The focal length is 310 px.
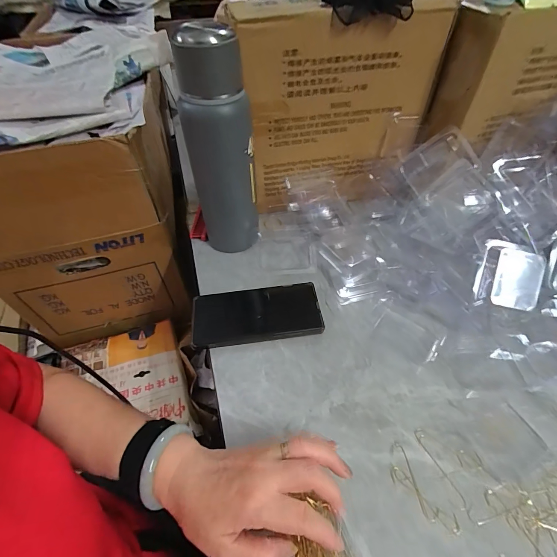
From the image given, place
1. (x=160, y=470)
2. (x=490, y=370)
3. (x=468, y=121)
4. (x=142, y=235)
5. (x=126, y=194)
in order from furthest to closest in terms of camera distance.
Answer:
1. (x=142, y=235)
2. (x=126, y=194)
3. (x=468, y=121)
4. (x=490, y=370)
5. (x=160, y=470)

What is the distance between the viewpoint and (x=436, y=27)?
0.399m

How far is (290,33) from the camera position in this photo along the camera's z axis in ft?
1.205

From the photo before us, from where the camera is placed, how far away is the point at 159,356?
2.186ft

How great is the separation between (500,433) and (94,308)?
710 millimetres

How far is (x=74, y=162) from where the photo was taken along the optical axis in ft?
1.458

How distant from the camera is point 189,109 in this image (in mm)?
345

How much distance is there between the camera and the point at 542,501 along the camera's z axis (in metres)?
0.284

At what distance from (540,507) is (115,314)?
73.4 centimetres

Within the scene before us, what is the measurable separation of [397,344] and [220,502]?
25.9 cm

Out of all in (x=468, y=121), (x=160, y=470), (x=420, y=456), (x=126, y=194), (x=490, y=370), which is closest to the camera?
(x=160, y=470)

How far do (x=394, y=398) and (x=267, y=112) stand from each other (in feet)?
1.288

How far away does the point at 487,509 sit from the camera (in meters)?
0.280

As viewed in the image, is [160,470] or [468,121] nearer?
[160,470]

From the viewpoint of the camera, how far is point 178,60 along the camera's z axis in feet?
1.073

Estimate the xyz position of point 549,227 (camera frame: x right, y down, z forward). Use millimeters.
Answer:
(361, -67, 417)

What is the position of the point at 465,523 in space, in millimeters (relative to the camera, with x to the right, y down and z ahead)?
(163, 214, 274)

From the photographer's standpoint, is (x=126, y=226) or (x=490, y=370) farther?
(x=126, y=226)

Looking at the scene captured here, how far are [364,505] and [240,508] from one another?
121mm

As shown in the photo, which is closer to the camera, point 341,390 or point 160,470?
point 160,470

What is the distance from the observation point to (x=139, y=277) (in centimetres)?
63.6

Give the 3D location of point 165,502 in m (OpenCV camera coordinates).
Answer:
(-0.092, 0.182, 0.256)

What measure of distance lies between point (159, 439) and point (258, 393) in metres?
0.108
